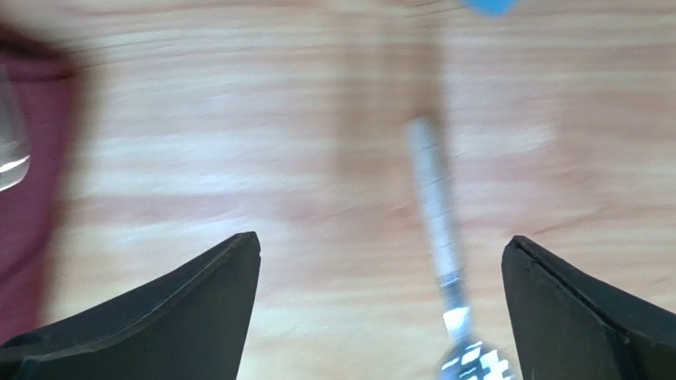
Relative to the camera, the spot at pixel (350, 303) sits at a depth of 25.4 centimeters.
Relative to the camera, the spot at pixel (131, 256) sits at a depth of 25.3 centimeters.
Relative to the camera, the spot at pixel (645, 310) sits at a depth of 8.3 centimeters.
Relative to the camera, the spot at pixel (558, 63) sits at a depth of 21.0 centimeters.
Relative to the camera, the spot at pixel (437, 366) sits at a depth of 26.3 centimeters.
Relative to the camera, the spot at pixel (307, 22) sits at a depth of 21.3 centimeters.
